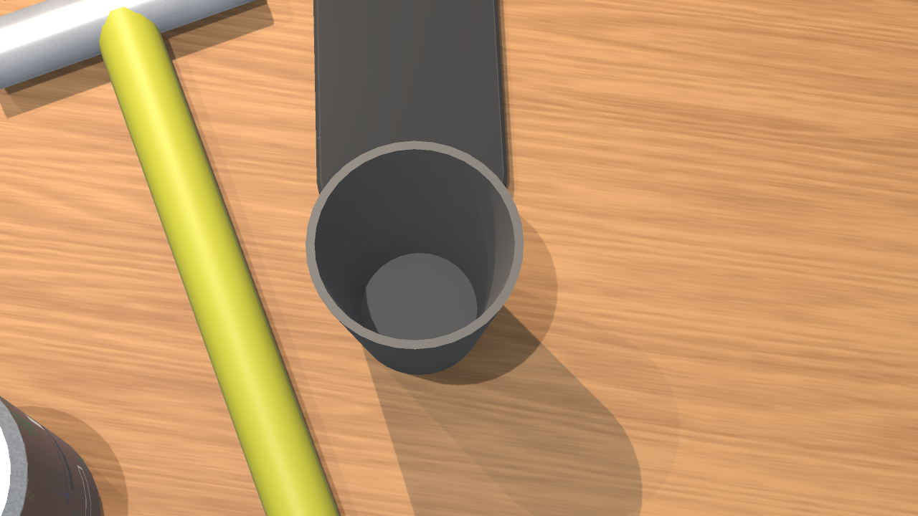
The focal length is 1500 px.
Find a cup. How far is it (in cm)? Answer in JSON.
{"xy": [414, 252], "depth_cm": 58.6}
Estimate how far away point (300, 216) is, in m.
0.595
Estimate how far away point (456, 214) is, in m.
0.546
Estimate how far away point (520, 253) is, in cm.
49.8
